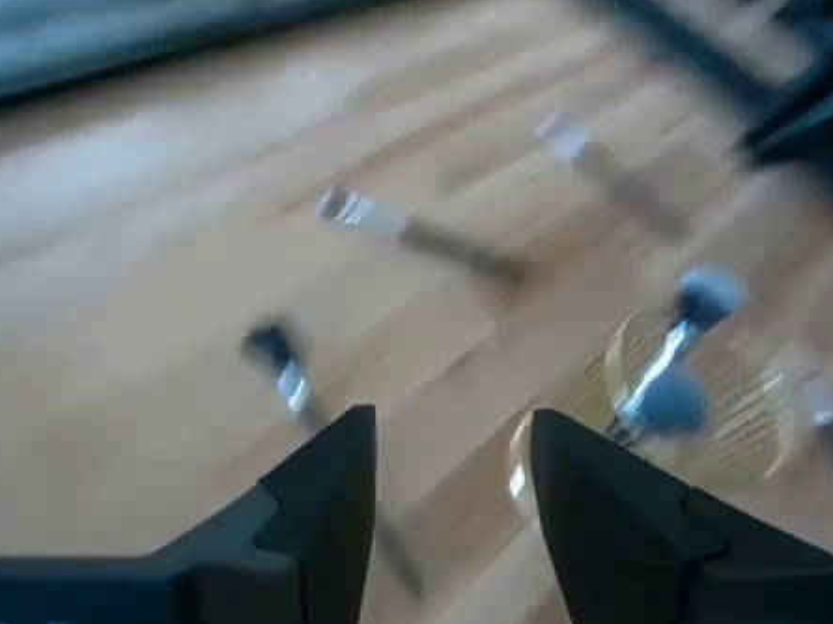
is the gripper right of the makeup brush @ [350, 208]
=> Yes
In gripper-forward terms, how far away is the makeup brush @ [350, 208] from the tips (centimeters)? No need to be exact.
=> 29
